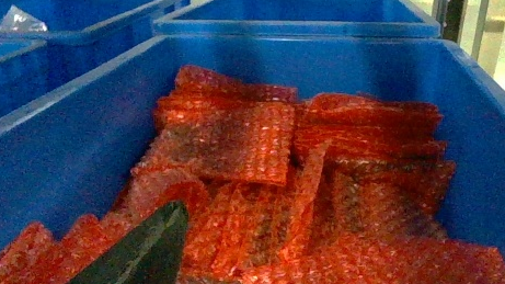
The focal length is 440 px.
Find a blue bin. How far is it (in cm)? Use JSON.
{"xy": [367, 12], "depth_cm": 95.7}
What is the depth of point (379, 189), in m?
0.40
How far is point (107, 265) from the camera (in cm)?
7.5
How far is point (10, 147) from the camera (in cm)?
27.3
